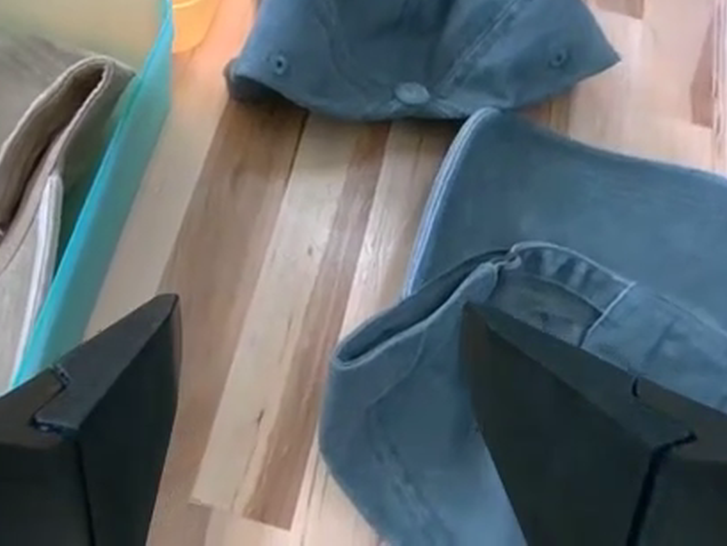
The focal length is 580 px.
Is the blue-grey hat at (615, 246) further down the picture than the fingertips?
no

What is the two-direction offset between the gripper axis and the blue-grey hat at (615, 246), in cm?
right by 14.6; down by 4.6

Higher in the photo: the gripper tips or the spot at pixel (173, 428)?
the gripper tips

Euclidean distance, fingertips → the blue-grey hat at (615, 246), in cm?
22.2

